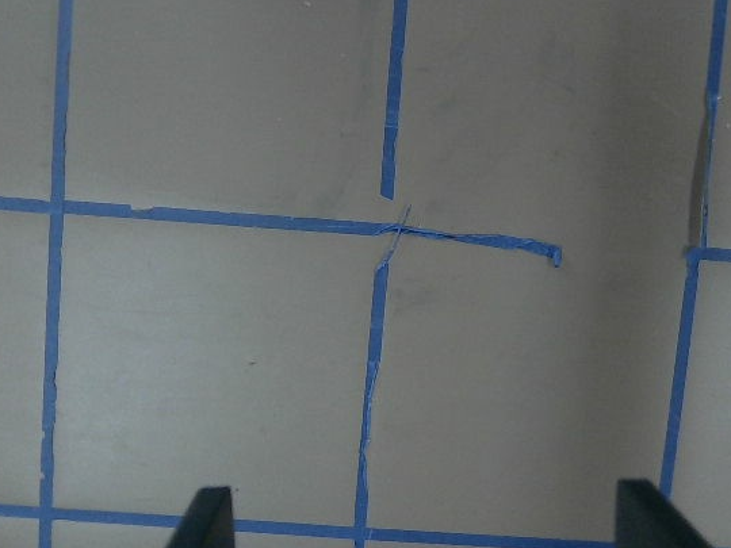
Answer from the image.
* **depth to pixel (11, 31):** 45.7 centimeters
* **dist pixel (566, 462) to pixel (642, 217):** 19.8 centimeters
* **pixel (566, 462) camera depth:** 49.1 centimeters
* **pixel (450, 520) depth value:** 49.5 centimeters
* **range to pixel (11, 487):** 49.0 centimeters
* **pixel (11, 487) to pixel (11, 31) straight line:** 34.4 centimeters
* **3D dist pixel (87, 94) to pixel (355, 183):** 20.7 centimeters
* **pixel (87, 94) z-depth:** 46.2 centimeters
